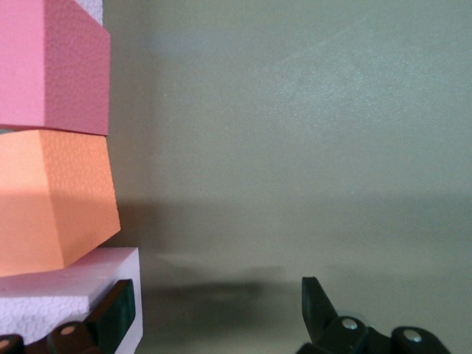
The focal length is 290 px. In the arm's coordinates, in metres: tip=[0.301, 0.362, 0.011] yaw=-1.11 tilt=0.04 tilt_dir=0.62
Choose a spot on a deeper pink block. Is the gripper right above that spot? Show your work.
Deeper pink block: pixel (54, 48)
Where the gripper would land: (220, 269)
Error right in the picture ≈ -0.064 m
Error up in the picture ≈ 0.119 m
Picture right, in the arm's axes = (cos(yaw), sin(yaw)) = (cos(-1.11), sin(-1.11)) = (0.445, -0.896)
Picture up, in the arm's axes = (-sin(yaw), cos(yaw)) = (0.896, 0.445)
Move = error right × picture right + error up × picture up = -0.064 × (0.445, -0.896) + 0.119 × (0.896, 0.445) = (0.078, 0.110) m
Target = tip + move = (0.301, 0.362) + (0.078, 0.110) = (0.379, 0.472) m
Distance to move = √(0.078² + 0.110²) = 0.135 m
Lined up (within 0.02 m)? 0.135 ≥ 0.02, so no
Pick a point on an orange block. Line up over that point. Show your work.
Orange block: pixel (60, 212)
Where the gripper would land: (220, 269)
Error right in the picture ≈ -0.065 m
Error up in the picture ≈ 0.049 m
Picture right, in the arm's axes = (cos(yaw), sin(yaw)) = (cos(-1.11), sin(-1.11)) = (0.445, -0.896)
Picture up, in the arm's axes = (-sin(yaw), cos(yaw)) = (0.896, 0.445)
Move = error right × picture right + error up × picture up = -0.065 × (0.445, -0.896) + 0.049 × (0.896, 0.445) = (0.015, 0.080) m
Target = tip + move = (0.301, 0.362) + (0.015, 0.080) = (0.316, 0.442) m
Distance to move = √(0.015² + 0.080²) = 0.081 m
Lined up already (within 0.02 m)? 0.081 ≥ 0.02, so no
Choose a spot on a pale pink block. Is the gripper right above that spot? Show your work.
Pale pink block: pixel (38, 302)
Where the gripper would land: (220, 269)
Error right in the picture ≈ -0.072 m
Error up in the picture ≈ 0.013 m (as if seen from straight overhead; perspective puts the point's pixel below the landing spot)
Picture right, in the arm's axes = (cos(yaw), sin(yaw)) = (cos(-1.11), sin(-1.11)) = (0.445, -0.896)
Picture up, in the arm's axes = (-sin(yaw), cos(yaw)) = (0.896, 0.445)
Move = error right × picture right + error up × picture up = -0.072 × (0.445, -0.896) + 0.013 × (0.896, 0.445) = (-0.020, 0.070) m
Target = tip + move = (0.301, 0.362) + (-0.020, 0.070) = (0.281, 0.432) m
Distance to move = √((-0.020)² + 0.070²) = 0.073 m
Lined up (within 0.02 m)? 0.073 ≥ 0.02, so no
